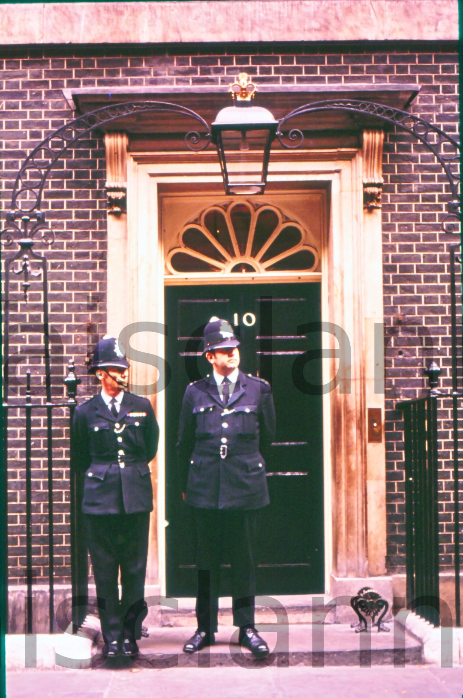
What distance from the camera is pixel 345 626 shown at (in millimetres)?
6402

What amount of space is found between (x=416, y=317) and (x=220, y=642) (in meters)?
2.94

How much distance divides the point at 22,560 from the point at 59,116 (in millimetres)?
3556

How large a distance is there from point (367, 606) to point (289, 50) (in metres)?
4.39

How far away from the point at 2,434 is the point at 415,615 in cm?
315

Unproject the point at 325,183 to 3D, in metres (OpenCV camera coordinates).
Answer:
(0.77, -1.35, 7.00)

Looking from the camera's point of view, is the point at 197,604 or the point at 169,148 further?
the point at 169,148

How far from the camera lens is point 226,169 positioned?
571 centimetres

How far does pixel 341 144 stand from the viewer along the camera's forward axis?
6852 millimetres

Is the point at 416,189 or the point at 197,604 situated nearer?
the point at 197,604

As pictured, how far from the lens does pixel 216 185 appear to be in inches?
276

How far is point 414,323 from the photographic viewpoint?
686cm

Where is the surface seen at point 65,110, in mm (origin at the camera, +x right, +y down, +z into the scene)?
(-1350, -1939, 6953)

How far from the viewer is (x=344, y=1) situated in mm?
6984

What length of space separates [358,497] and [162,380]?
179 centimetres

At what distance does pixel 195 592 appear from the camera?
7.02 metres

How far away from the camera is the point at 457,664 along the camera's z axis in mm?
5445

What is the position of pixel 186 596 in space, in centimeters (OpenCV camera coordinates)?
(-37, 202, 700)

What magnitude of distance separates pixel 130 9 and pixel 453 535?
4956 millimetres

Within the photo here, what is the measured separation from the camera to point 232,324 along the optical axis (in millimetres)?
7129

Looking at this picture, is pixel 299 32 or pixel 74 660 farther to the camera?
pixel 299 32
